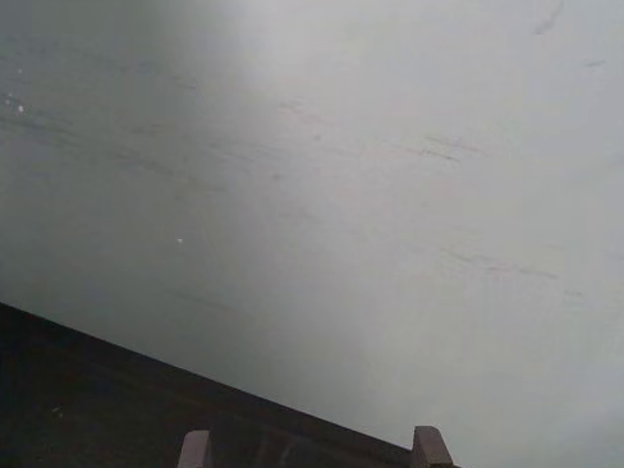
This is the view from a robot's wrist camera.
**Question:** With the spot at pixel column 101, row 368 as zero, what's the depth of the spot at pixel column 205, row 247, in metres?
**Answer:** 0.325

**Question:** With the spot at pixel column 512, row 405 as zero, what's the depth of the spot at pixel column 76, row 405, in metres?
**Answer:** -0.340

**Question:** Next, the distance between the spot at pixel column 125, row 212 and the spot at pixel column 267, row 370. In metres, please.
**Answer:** 0.343

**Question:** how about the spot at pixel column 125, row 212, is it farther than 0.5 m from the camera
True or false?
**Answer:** True.

